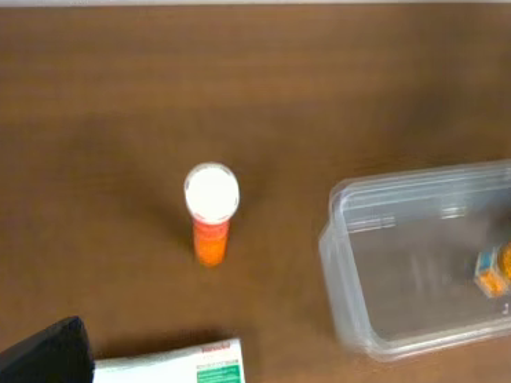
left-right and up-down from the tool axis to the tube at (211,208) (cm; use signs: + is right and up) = [-6.4, -7.0]
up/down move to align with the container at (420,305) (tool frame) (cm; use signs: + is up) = -22.5
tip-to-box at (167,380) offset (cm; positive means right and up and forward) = [-10.8, -21.0, 16.4]
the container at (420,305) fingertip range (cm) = 36.3
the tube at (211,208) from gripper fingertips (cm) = 20.4
